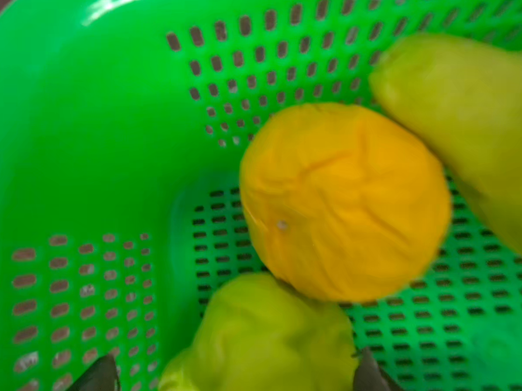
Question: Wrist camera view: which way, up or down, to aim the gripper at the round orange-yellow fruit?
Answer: up

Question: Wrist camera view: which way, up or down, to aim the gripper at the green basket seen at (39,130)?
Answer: up

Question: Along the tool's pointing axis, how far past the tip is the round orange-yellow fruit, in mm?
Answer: 15

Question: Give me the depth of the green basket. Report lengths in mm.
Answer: 88

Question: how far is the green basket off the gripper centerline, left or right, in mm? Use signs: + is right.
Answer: -58

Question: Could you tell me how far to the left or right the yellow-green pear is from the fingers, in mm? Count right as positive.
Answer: +10

